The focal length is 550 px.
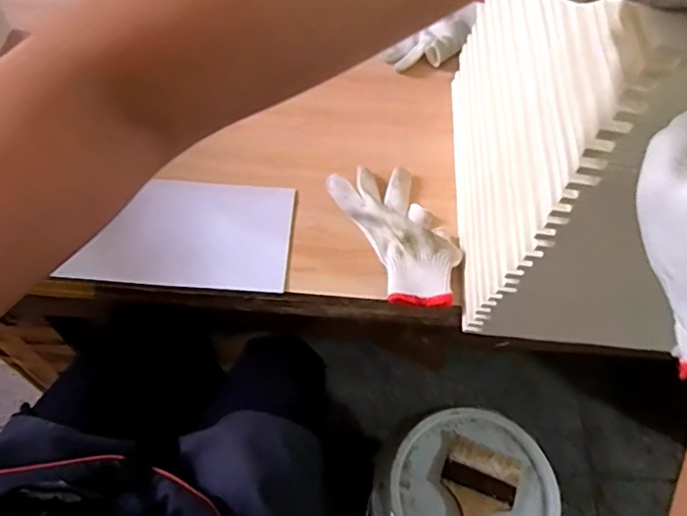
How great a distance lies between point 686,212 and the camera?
0.242 meters

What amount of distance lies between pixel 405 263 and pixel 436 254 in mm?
35

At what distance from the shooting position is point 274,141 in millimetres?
705

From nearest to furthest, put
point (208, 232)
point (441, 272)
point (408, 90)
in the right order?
point (441, 272)
point (208, 232)
point (408, 90)

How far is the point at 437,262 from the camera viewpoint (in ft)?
1.888

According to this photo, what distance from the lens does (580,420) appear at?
1284 mm

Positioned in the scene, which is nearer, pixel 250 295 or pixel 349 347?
pixel 250 295

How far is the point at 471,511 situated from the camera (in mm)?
781

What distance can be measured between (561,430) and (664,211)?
46.79 inches

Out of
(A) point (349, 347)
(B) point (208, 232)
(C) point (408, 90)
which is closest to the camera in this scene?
(B) point (208, 232)

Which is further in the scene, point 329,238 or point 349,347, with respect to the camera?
point 349,347

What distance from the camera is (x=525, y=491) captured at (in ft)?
2.586

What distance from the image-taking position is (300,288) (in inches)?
22.58

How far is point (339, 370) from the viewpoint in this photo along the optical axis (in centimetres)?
135.1

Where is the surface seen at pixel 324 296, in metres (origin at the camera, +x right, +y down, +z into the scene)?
(-0.020, 0.040, 0.574)

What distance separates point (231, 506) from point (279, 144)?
424 millimetres

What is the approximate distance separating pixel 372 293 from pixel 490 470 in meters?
0.401

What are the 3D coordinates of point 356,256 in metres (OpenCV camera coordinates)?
(0.014, -0.002, 0.598)

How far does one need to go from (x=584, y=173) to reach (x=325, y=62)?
0.630ft

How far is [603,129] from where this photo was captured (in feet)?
1.059

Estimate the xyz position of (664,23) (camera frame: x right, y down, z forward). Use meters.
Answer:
(0.165, -0.120, 0.286)

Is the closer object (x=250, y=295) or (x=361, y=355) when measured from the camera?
(x=250, y=295)

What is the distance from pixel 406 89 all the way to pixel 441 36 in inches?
4.23
